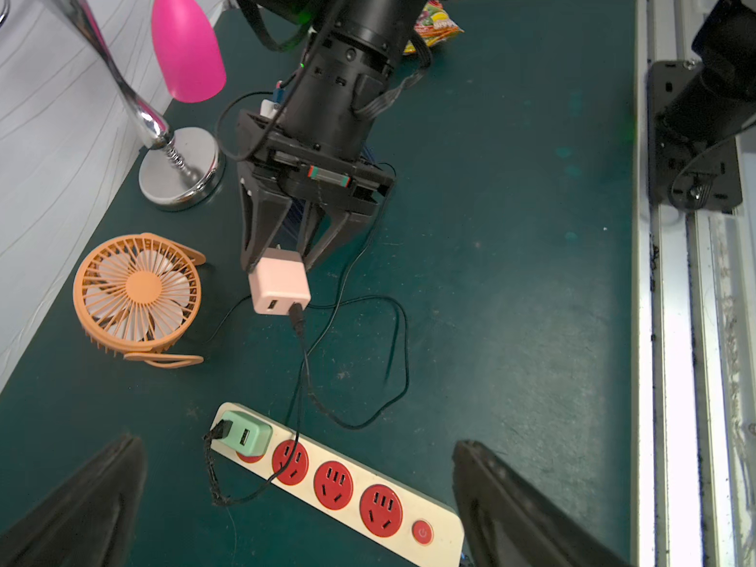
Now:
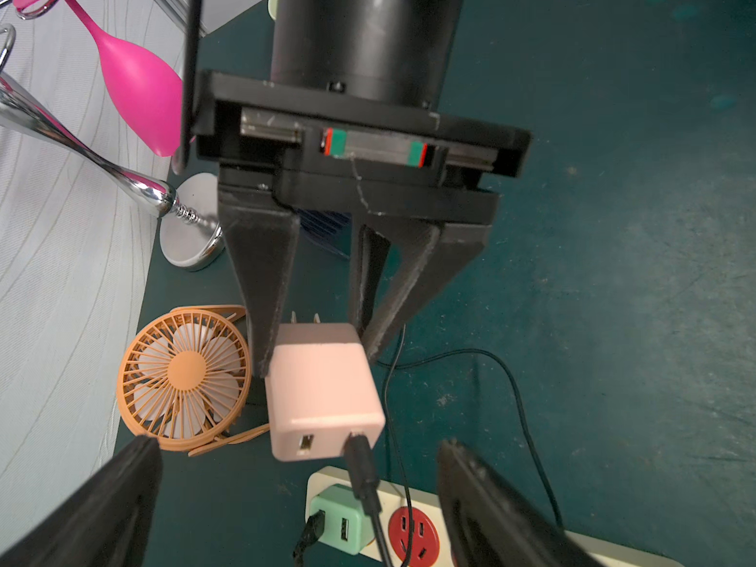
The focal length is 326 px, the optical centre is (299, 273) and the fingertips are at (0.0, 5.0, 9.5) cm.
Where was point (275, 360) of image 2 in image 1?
[260, 264]
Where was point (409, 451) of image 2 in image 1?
[307, 405]
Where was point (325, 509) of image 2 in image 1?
[233, 420]
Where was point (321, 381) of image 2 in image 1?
[282, 276]
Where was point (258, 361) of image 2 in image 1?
[251, 264]
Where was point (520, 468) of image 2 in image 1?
[378, 433]
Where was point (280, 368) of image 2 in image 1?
[262, 268]
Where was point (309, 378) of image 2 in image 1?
[277, 274]
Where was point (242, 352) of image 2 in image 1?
[194, 290]
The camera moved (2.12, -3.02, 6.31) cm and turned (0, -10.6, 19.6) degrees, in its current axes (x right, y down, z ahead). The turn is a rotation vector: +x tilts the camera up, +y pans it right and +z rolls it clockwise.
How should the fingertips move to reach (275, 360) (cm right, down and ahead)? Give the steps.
Same point in image 1: (260, 264)
Lens distortion: small, but non-square pixels can throw off triangulation
Depth ~ 12.3 cm
Right of the camera ~ -0.9 cm
Down from the camera ~ 3.1 cm
From the fingertips = (right, down, depth) - fingertips = (-0.9, 3.1, 12.3) - (0.0, 5.0, 9.5) = (-0.9, -1.9, 2.8) cm
Between the fingers? no
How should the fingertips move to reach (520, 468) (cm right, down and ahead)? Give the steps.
Same point in image 1: (378, 433)
Lens distortion: small
Corrected for the turn = (378, 433) rotated by (0, 10.6, -19.6) degrees = (499, 397)
Parallax in y = 397 - 468 = -71 px
Pixels from centre = 397 - 273 = 124 px
Depth = (focal length * move down - pixels from centre * move ahead) / parallax = (326 * (-3.02) - 124 * 6.31) / (-71) = (-984.52 - 782.44) / (-71) = -1766.96 / (-71) = 24.9 cm
Right of the camera ~ 17.0 cm
Down from the camera ~ 14.0 cm
From the fingertips = (right, down, depth) - fingertips = (17.0, 14.0, 24.9) - (0.0, 5.0, 9.5) = (17.0, 9.0, 15.4) cm
Between the fingers? no
